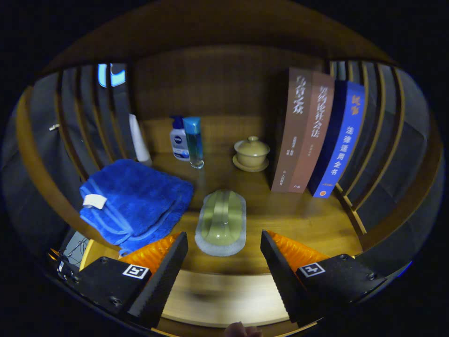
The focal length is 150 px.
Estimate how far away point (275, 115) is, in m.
0.34
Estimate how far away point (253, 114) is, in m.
0.35
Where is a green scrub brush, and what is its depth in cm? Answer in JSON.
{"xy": [221, 223], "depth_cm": 18.3}
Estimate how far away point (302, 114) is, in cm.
18.9
